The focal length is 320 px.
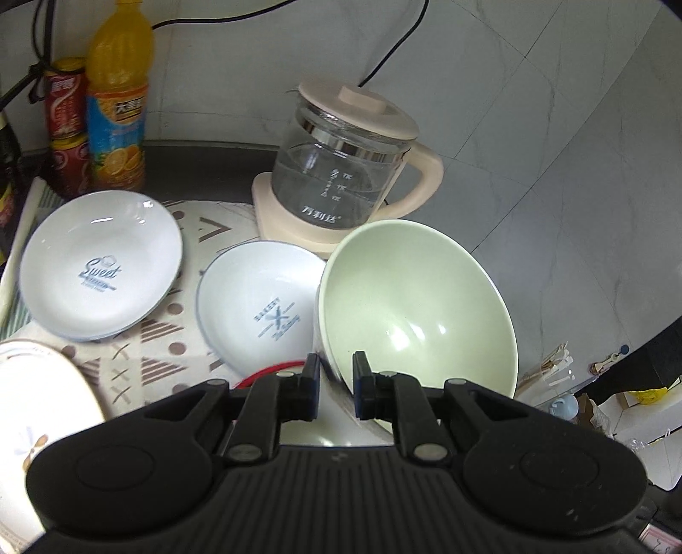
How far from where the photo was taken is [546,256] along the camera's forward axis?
80.0 centimetres

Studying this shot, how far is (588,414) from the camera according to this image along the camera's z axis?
0.94 metres

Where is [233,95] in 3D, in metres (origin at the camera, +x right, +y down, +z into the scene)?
(-0.148, -0.268, 0.377)

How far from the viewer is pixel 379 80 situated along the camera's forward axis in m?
0.42

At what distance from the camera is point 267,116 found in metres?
0.43

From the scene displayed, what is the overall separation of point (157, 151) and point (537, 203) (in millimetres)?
973

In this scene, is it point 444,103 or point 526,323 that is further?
point 526,323

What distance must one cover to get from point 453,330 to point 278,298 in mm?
201

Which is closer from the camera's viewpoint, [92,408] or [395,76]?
[92,408]

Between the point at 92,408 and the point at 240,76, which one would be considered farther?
the point at 240,76

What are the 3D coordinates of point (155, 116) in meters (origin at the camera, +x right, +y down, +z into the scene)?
(-0.259, -0.239, 0.352)

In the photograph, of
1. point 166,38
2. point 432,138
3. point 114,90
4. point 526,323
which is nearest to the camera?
point 114,90

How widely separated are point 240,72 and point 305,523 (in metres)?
0.47

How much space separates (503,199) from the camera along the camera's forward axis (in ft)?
2.72

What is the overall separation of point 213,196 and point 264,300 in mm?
180

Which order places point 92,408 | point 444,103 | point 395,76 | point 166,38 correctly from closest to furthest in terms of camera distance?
point 92,408, point 166,38, point 395,76, point 444,103

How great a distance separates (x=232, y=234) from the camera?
15.31 inches

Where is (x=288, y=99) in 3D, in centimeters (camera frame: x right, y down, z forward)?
(-7.3, -27.5, 41.3)

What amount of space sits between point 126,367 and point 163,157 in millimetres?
304

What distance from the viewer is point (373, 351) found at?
0.23 metres

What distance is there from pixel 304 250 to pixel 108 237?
0.25 meters

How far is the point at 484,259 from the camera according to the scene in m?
1.01

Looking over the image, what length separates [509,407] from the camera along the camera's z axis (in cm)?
7.8
